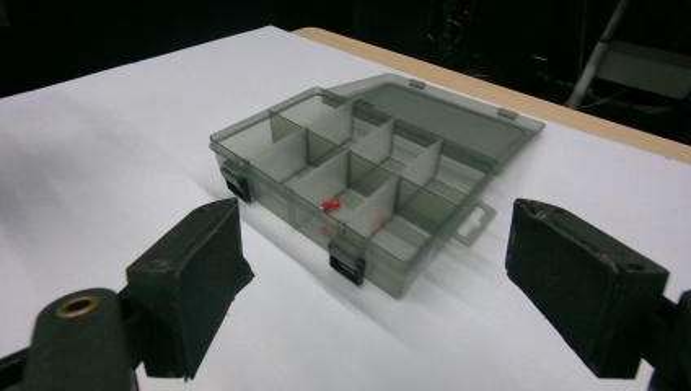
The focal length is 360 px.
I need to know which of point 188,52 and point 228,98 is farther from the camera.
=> Point 188,52 is further away.
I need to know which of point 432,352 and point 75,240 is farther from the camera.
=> Point 75,240 is further away.
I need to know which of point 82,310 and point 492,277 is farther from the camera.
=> Point 492,277 is further away.
